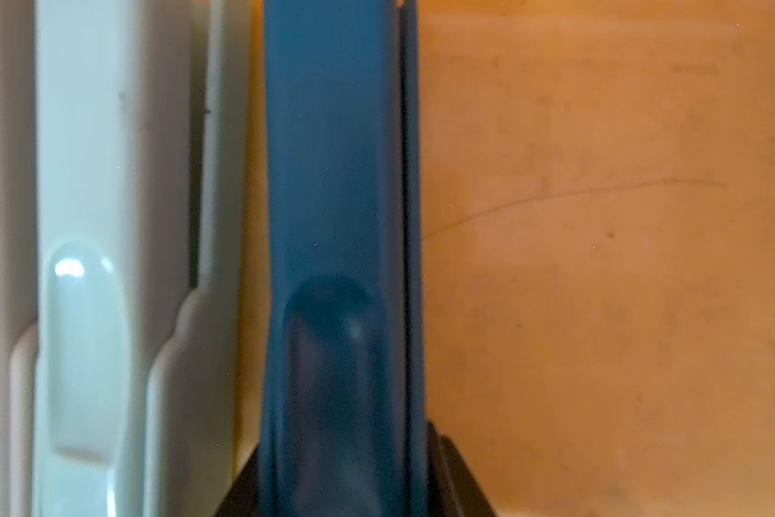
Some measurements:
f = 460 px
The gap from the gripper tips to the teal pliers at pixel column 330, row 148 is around six centimetres.
